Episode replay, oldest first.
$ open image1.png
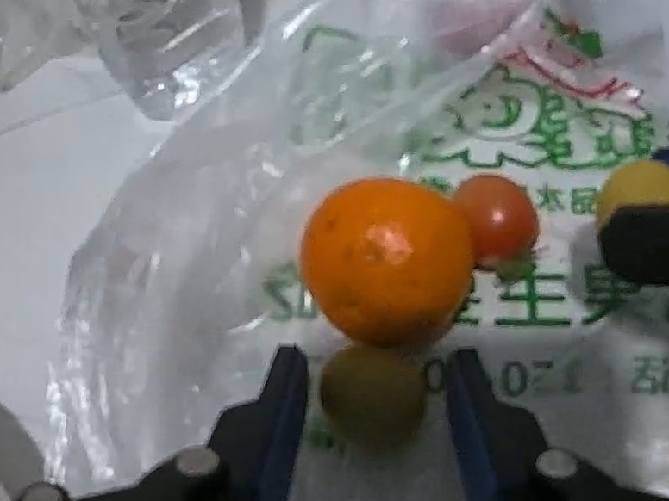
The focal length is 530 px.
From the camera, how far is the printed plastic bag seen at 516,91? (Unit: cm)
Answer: 19.5
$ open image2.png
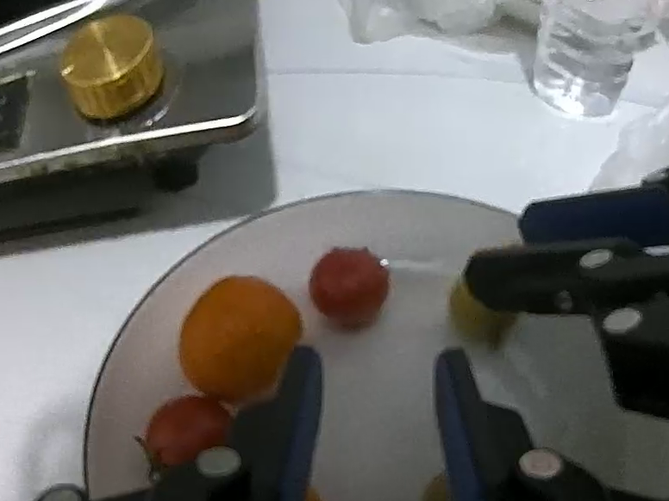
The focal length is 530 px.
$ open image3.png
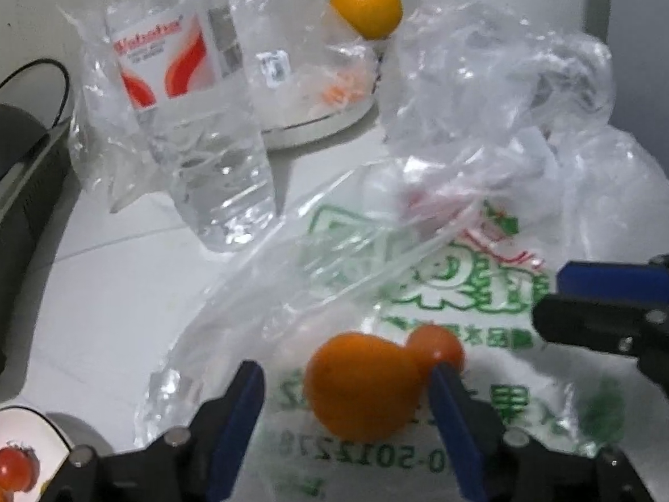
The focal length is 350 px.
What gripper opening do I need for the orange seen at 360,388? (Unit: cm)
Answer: 4.4
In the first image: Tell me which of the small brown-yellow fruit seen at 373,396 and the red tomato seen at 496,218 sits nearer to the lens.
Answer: small brown-yellow fruit
